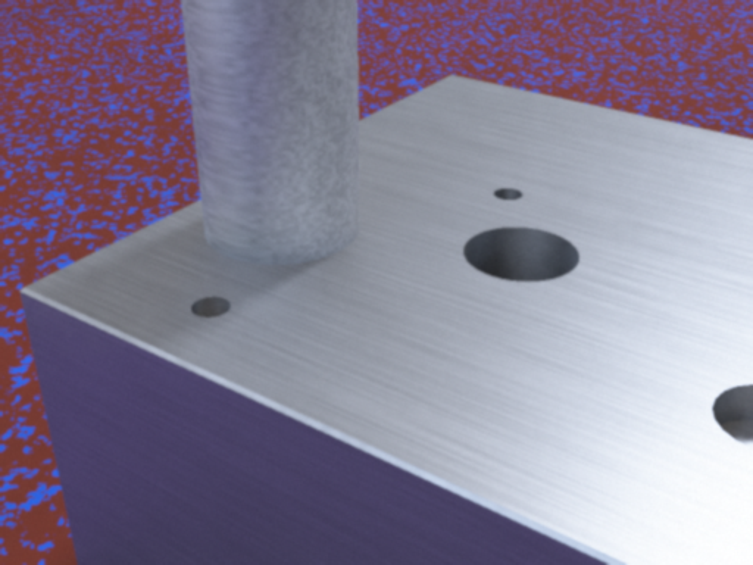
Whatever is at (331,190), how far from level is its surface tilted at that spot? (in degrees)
90

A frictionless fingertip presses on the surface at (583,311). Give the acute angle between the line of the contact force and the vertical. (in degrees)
0

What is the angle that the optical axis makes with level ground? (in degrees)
30

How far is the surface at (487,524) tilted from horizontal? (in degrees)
90

